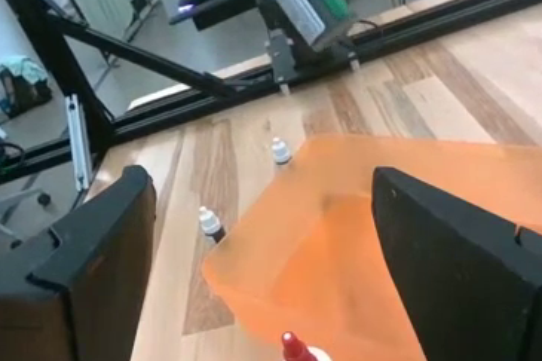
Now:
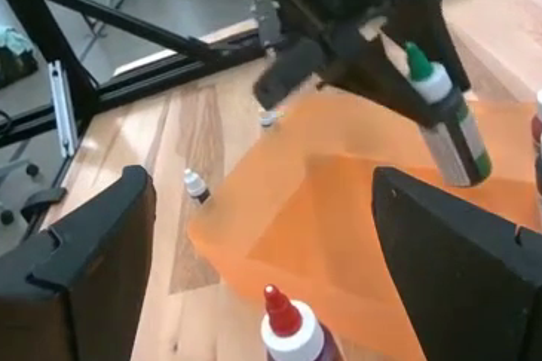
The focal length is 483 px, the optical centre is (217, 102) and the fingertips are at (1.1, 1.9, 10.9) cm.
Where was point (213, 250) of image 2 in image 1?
[227, 289]
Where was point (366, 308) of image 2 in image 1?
[383, 355]
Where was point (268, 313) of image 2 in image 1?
[286, 360]
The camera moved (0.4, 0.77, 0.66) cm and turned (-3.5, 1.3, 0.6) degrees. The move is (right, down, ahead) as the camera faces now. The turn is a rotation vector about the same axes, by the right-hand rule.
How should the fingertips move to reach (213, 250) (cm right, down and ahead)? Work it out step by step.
Same point in image 1: (227, 289)
Lens distortion: small
With the camera's turn undone = (227, 289) rotated by (3.5, -1.3, -0.6) degrees = (218, 256)
Disparity in y = 256 - 250 = 6 px, too small to triangulate
Depth: about 34.3 cm
Right of the camera = (x - centre x) * depth / focal length = (213 - 217) * 34.3 / 483 = -0.3 cm
Down from the camera = (y - centre y) * depth / focal length = (250 - 102) * 34.3 / 483 = 10.5 cm
Offset = (right, down, depth) - fingertips = (-0.3, 10.5, 34.3) - (1.1, 1.9, 10.9) = (-1.4, 8.6, 23.4) cm
Would closing now pinch that exact spot? no
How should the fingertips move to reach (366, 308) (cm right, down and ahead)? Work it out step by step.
Same point in image 1: (383, 355)
Lens distortion: small
With the camera's turn undone = (383, 355) rotated by (3.5, -1.3, -0.6) degrees = (369, 315)
Disparity in y = 315 - 308 = 7 px, too small to triangulate
Depth: about 28.0 cm
Right of the camera = (x - centre x) * depth / focal length = (366 - 217) * 28.0 / 483 = 8.6 cm
Down from the camera = (y - centre y) * depth / focal length = (308 - 102) * 28.0 / 483 = 11.9 cm
Offset = (right, down, depth) - fingertips = (8.6, 11.9, 28.0) - (1.1, 1.9, 10.9) = (7.5, 10.0, 17.1) cm
Would closing now pinch that exact spot? no
